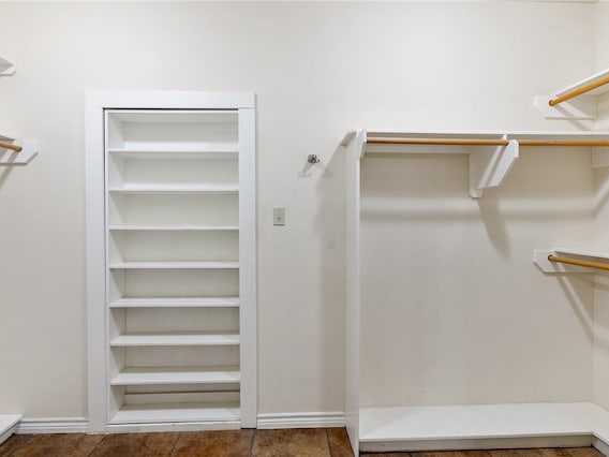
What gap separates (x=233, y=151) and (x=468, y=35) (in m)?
1.47

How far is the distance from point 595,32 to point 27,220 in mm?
3344

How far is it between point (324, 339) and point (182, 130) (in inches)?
56.6

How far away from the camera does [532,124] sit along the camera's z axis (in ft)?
7.18

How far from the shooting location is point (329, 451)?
6.26 feet

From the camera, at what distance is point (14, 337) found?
6.59 feet

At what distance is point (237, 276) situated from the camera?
7.23 ft

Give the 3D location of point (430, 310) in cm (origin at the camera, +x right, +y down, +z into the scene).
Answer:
(72, 47, 218)

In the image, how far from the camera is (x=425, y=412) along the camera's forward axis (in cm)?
212

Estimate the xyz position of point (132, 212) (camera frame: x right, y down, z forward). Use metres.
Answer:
(-1.00, -0.09, 2.15)

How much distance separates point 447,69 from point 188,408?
2.42 meters

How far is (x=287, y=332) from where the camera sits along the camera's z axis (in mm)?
2117

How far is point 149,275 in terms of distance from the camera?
2149 mm

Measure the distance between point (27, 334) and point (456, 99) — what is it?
271cm

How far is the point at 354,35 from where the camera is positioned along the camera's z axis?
2.11 m

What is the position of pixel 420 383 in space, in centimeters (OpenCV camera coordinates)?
(66, 89, 218)

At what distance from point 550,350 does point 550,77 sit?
1.56 meters

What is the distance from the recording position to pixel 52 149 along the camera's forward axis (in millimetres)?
2006
